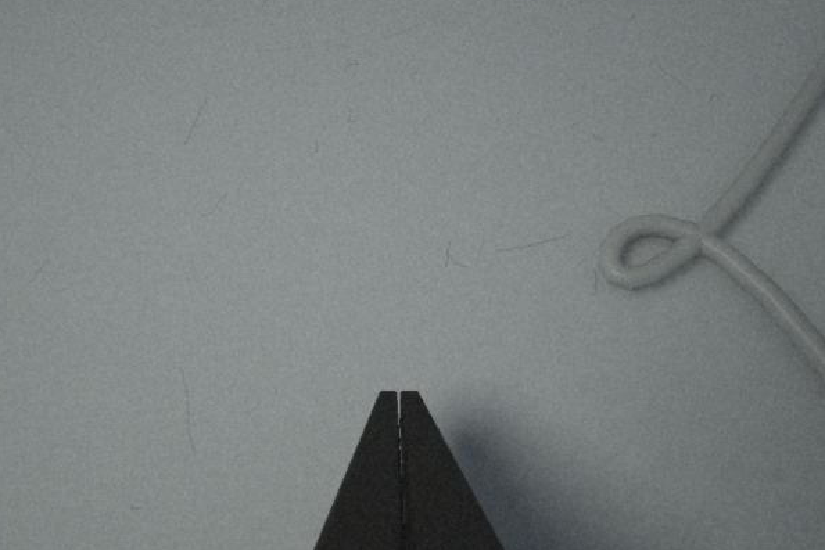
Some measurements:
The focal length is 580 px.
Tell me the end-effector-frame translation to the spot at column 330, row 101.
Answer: left: 20 mm, up: 33 mm, forward: 112 mm
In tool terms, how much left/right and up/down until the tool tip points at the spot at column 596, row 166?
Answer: right: 62 mm, up: 25 mm
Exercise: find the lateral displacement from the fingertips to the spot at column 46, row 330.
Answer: left: 106 mm
